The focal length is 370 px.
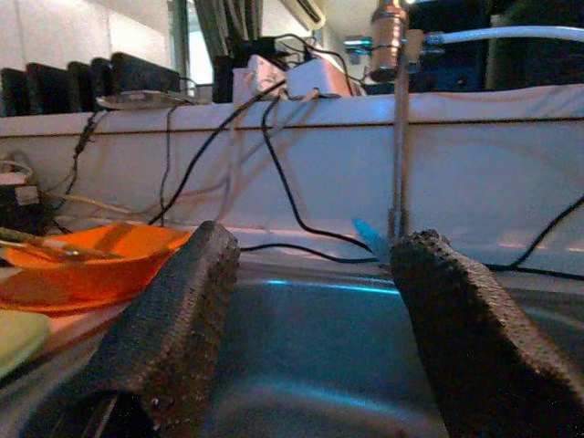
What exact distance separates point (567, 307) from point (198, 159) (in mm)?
515

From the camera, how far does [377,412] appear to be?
45.3cm

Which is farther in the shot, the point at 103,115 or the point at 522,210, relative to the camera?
the point at 103,115

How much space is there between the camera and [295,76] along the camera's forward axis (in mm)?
485

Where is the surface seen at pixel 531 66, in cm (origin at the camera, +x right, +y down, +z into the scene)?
(31.1, -19.1, 47.0)

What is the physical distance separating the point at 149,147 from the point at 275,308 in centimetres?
35.1

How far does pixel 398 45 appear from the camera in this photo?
0.265 meters

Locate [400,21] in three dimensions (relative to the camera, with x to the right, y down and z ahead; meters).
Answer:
(0.080, -0.142, 0.268)

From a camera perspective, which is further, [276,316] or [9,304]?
[276,316]

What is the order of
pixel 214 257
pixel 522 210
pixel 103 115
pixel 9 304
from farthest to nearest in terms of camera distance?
pixel 103 115 → pixel 522 210 → pixel 9 304 → pixel 214 257

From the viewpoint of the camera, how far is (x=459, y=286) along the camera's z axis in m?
0.071

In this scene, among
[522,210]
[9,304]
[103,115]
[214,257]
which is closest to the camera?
[214,257]

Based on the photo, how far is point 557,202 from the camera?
0.437 meters

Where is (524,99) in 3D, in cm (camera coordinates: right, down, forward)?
(26.7, -13.1, 41.6)

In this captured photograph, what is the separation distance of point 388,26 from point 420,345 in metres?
0.249

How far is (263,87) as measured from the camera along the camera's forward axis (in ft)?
1.777

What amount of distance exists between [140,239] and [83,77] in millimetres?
437

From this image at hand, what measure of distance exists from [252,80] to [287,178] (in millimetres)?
157

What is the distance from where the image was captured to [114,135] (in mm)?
646

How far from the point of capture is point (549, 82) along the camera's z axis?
450mm

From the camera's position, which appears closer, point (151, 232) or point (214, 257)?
point (214, 257)

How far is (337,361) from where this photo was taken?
47.0 centimetres

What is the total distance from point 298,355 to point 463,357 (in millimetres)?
444
